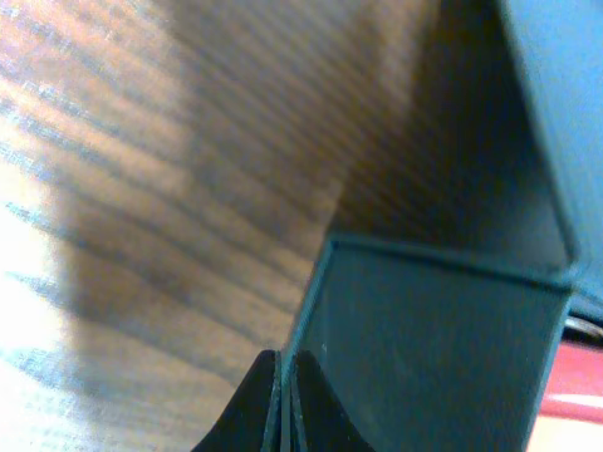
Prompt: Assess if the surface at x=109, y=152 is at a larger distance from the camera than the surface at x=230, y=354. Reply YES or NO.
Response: NO

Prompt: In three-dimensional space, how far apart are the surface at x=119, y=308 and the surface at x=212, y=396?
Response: approx. 4.3 centimeters

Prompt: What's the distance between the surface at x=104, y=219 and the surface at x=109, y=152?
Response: approx. 1.8 centimeters

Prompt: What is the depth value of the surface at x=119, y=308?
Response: approx. 11.4 centimeters

